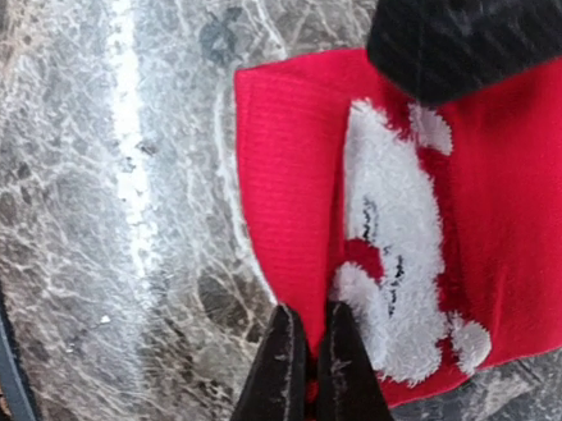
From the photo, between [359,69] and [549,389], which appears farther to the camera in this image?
[549,389]

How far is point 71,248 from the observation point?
0.09 m

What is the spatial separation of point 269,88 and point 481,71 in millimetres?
38

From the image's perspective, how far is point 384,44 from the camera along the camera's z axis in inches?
2.50

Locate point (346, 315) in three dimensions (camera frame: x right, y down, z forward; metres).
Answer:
(0.011, 0.018, 0.074)

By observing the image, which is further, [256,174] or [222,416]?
[222,416]

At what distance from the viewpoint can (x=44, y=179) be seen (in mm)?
88

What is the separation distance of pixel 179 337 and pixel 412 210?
0.06 m

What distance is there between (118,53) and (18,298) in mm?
63

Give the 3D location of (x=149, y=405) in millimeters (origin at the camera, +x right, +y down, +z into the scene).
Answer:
(-33, 49, 99)

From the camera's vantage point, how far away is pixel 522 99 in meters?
0.08

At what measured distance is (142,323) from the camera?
9.5 centimetres

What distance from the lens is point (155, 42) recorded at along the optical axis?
84 mm

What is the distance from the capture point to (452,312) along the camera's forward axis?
91 mm

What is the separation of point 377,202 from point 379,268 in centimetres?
1.3

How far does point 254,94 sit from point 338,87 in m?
0.02

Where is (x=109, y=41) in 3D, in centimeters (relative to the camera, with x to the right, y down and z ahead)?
(-3.7, -3.5, 8.4)

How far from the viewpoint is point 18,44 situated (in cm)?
8.3

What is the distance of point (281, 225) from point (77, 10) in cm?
6.4

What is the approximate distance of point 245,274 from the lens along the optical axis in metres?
0.09
